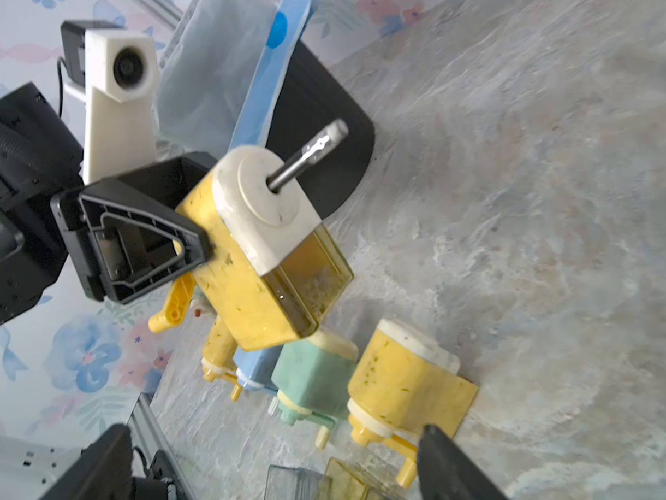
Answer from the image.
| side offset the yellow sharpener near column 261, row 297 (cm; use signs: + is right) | -1.0 |
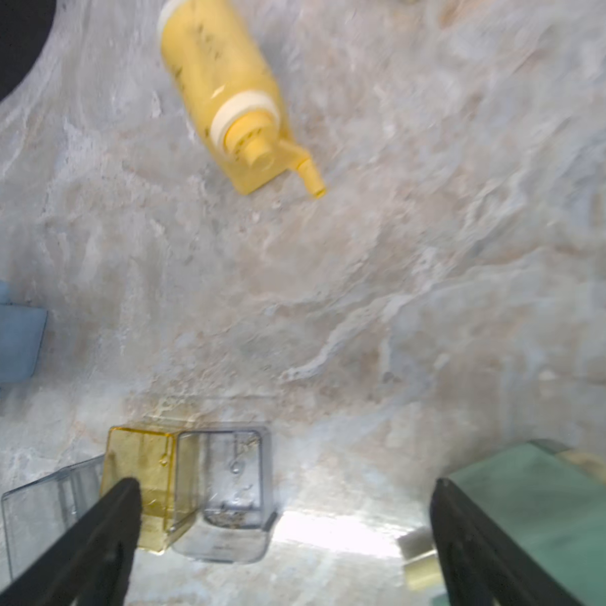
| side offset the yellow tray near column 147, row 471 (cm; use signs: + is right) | -8.5 |
